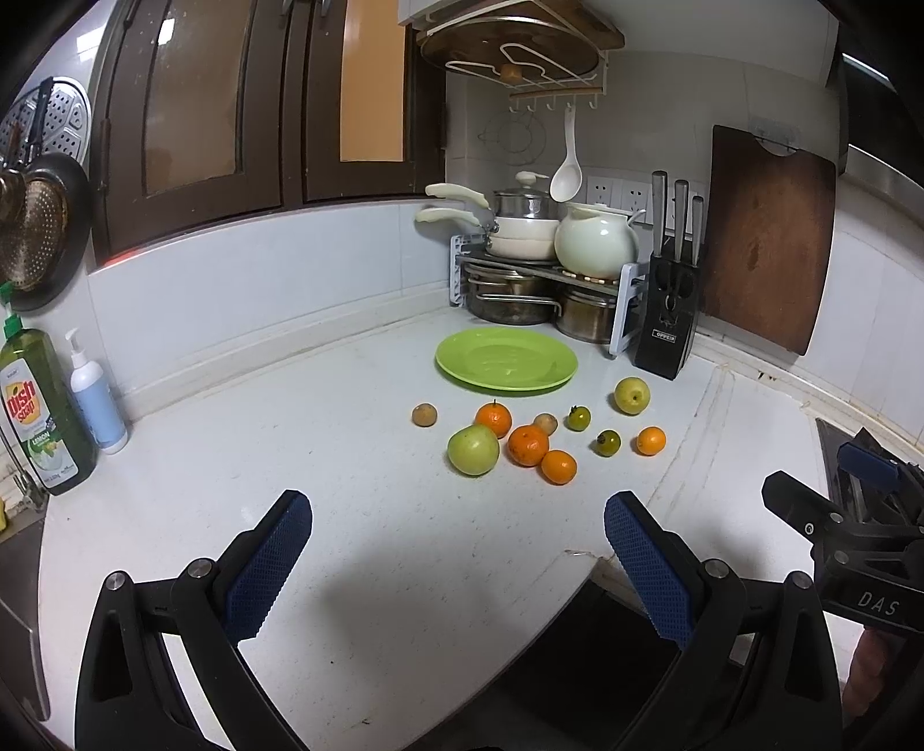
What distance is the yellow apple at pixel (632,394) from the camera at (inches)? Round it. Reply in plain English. From the viewpoint of this photo, the yellow apple at pixel (632,394) is 17 in away.
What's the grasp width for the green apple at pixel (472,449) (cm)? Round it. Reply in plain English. For the green apple at pixel (472,449), the width is 5 cm.
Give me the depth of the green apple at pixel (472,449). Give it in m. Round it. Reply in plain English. Along the camera's viewing axis, the green apple at pixel (472,449) is 0.33 m out.
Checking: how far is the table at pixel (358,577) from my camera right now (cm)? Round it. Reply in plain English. From the viewpoint of this photo, the table at pixel (358,577) is 24 cm away.
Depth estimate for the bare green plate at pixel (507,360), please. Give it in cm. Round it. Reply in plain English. In camera coordinates, the bare green plate at pixel (507,360) has a depth of 56 cm.
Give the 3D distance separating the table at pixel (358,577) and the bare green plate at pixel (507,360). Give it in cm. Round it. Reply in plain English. The direct distance between the table at pixel (358,577) and the bare green plate at pixel (507,360) works out to 41 cm.
